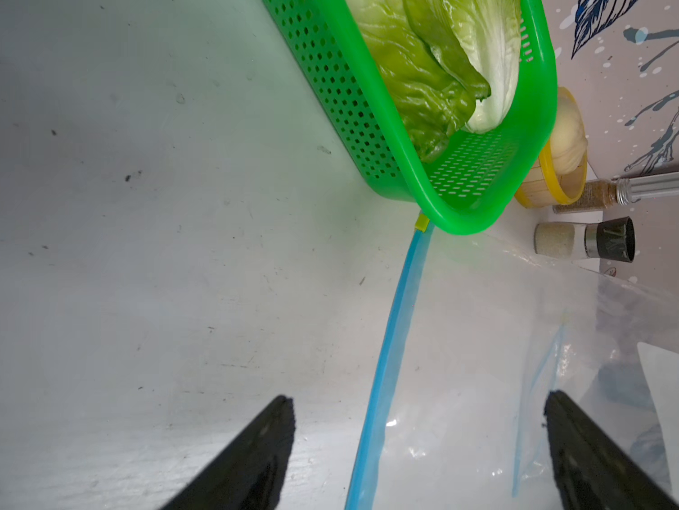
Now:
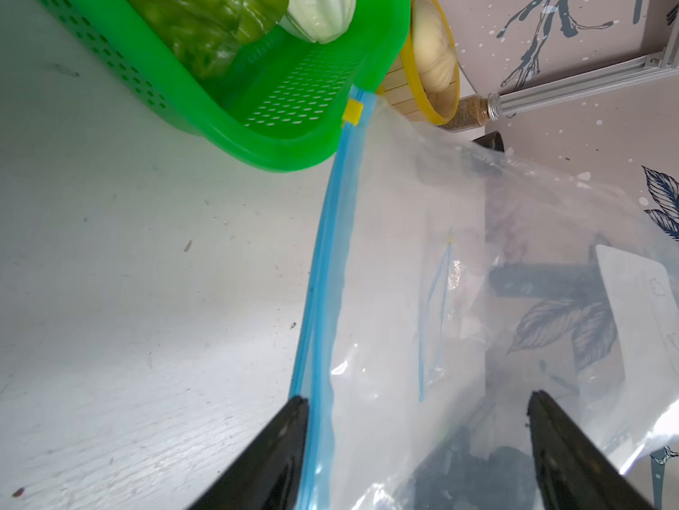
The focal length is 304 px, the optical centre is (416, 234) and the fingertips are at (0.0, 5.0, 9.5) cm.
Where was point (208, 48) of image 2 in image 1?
[430, 144]
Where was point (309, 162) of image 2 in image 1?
[472, 229]
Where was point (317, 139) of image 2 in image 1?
[479, 211]
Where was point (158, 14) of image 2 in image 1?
[406, 121]
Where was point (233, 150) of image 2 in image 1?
[430, 213]
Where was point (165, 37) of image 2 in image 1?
[409, 134]
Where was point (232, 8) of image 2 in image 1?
[446, 116]
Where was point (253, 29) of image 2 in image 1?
[451, 128]
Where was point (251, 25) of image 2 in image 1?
[450, 125]
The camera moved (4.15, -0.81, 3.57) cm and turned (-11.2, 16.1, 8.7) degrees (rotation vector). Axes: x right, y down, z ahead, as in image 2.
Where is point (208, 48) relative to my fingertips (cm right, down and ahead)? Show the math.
Match in image 1: (430, 144)
Lens distortion: small
With the camera's turn undone = (430, 144) rotated by (11.2, -16.1, -8.7) degrees = (320, 75)
Disparity in x = 320 − 208 = 112 px
Pixels from centre = 320 − 416 = -96 px
Depth = (focal length × move right − pixels from centre × move ahead) / disparity = (304 × 4.15 − (-96) × 3.57) / 112 = (1261.6 − (-342.72)) / 112 = 1604.32 / 112 = 14.3 cm
Right of the camera ≈ -9.8 cm
Down from the camera ≈ -8.2 cm
From the fingertips = (right, down, depth) − fingertips = (-9.8, -8.2, 14.3) − (0.0, 5.0, 9.5) = (-9.8, -13.2, 4.8) cm
Is that point where the fingertips would close? no
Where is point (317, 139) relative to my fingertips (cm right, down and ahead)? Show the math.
Match in image 1: (479, 211)
Lens distortion: small
With the camera's turn undone = (479, 211) rotated by (11.2, -16.1, -8.7) degrees = (385, 147)
Disparity in x = 385 − 317 = 68 px
Pixels from centre = 385 − 416 = -31 px
Depth = (focal length × move right − pixels from centre × move ahead) / disparity = (304 × 4.15 − (-31) × 3.57) / 68 = (1261.6 − (-110.67)) / 68 = 1372.27 / 68 = 20.2 cm
Right of the camera ≈ -6.5 cm
Down from the camera ≈ -5.9 cm
From the fingertips = (right, down, depth) − fingertips = (-6.5, -5.9, 20.2) − (0.0, 5.0, 9.5) = (-6.5, -10.9, 10.7) cm
Is that point where the fingertips would close? no
